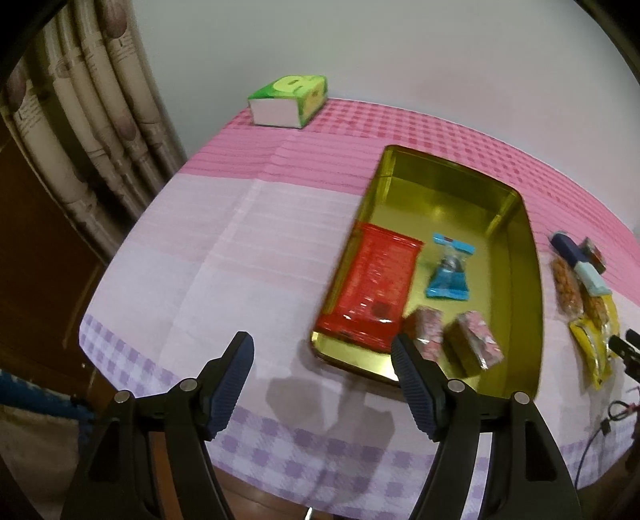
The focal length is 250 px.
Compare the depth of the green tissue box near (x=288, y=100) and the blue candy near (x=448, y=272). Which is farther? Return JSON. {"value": "green tissue box"}
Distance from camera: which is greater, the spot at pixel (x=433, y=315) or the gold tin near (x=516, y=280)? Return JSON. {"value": "gold tin near (x=516, y=280)"}
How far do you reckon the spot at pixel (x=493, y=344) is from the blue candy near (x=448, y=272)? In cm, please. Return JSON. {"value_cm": 7.4}
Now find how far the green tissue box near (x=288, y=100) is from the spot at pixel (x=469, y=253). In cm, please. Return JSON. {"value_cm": 33.0}
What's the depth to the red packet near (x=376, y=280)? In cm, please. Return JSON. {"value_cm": 19.7}
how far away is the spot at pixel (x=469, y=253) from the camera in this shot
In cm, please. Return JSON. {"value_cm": 19.7}
